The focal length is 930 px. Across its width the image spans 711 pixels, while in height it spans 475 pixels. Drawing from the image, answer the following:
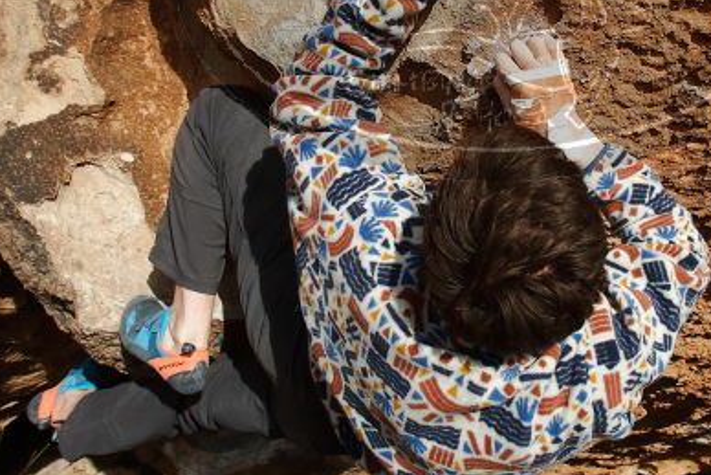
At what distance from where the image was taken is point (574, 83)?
1717 mm

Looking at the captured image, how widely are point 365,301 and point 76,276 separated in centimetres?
97

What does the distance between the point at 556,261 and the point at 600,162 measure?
0.43 metres

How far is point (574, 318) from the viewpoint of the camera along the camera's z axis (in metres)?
1.33

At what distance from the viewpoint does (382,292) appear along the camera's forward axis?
1513 mm

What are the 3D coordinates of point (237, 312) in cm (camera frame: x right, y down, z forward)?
(-28, 18, 236)

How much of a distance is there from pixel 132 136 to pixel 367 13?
842 millimetres

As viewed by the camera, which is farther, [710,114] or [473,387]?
[710,114]

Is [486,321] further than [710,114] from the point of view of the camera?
No

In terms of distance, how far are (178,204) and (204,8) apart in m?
0.43

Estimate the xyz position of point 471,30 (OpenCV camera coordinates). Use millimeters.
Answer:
(217, -388, 1711)

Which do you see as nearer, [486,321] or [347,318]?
[486,321]

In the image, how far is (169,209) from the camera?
2.11 meters

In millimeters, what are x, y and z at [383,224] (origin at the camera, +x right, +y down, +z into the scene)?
(49, -22, 1547)

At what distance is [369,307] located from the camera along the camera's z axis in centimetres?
152

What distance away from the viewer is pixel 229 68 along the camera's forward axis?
208 centimetres

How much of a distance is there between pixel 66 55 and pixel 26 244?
43 centimetres

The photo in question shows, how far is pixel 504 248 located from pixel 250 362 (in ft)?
3.82

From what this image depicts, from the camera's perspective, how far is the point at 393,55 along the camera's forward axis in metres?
1.68

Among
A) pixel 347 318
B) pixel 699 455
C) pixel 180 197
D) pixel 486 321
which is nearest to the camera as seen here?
pixel 486 321

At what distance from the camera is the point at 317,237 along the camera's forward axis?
1.63m

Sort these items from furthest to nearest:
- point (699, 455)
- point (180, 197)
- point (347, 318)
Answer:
1. point (699, 455)
2. point (180, 197)
3. point (347, 318)

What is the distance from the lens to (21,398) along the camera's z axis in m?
3.02
